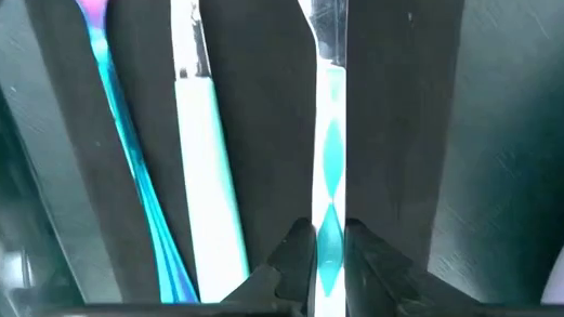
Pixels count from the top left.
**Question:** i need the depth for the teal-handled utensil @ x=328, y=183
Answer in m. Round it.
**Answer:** 0.11

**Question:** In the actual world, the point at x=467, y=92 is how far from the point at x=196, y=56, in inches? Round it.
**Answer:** 3

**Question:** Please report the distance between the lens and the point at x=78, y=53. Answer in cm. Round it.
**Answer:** 11

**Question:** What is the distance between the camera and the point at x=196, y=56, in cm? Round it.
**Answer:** 11

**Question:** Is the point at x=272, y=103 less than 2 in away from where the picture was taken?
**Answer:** nope

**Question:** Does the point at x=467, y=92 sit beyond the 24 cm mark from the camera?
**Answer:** nope

